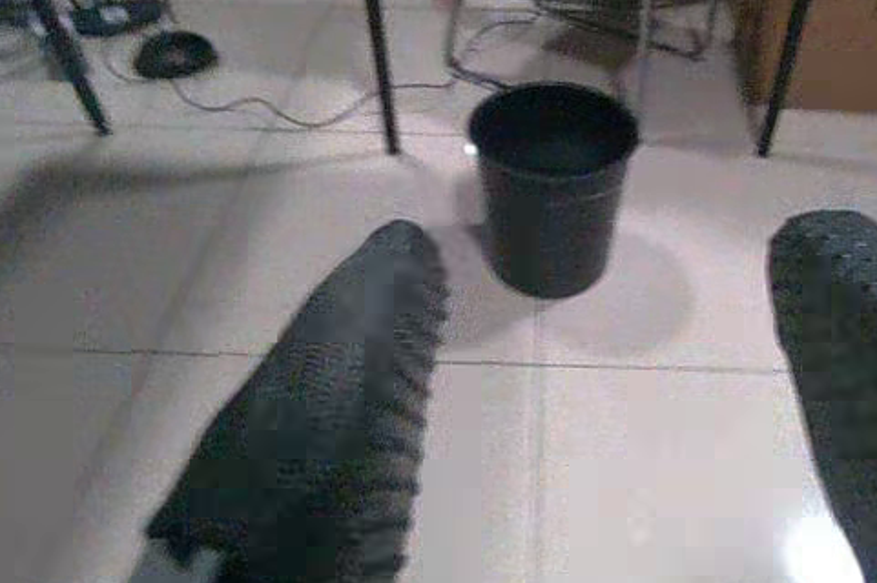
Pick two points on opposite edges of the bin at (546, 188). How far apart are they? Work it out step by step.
Actual span ≈ 19.8 cm
Opposite edges: (480, 171), (618, 207)
Span in pixels = √((618 - 480)² + (207 - 171)²) = 143 px
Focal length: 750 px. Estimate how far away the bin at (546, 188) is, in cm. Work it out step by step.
Depth = focal length × actual span / span in pixels = 750 × 19.8 / 143 = 103.8 cm
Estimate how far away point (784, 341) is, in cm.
9.2
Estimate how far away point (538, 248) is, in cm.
105.8
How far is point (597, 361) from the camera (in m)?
1.05
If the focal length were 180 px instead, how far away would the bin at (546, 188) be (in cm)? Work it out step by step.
Depth = focal length × actual span / span in pixels = 180 × 19.8 / 143 = 24.9 cm
